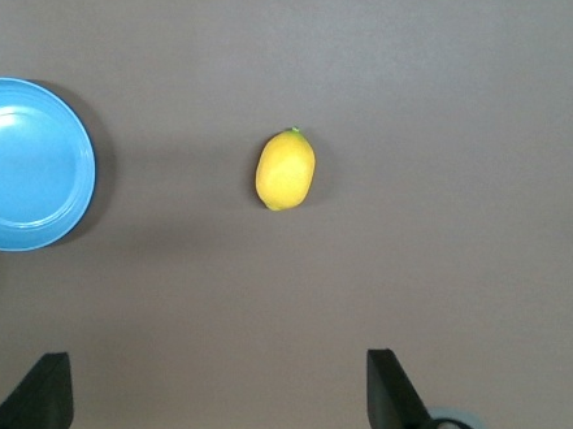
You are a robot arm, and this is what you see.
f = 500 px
- gripper-frame vertical shift to the lemon seen at (286, 160): Up: 34 mm
- end effector to the lemon seen at (286, 160) axial: 350 mm
- the lemon seen at (286, 160) offset from gripper (L/R): Right: 47 mm
